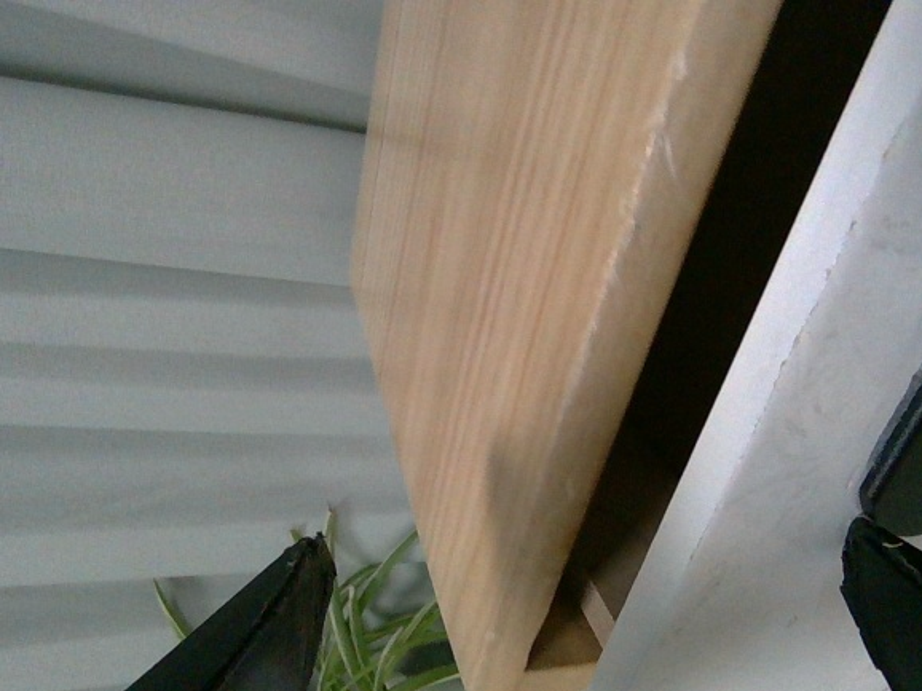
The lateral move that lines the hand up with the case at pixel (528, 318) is 0.2in to the left.
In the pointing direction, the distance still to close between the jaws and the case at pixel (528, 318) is 1.4in.
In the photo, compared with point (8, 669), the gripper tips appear higher.
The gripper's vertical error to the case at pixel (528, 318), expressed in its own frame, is 0.8in up.
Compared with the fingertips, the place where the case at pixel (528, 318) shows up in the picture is higher.
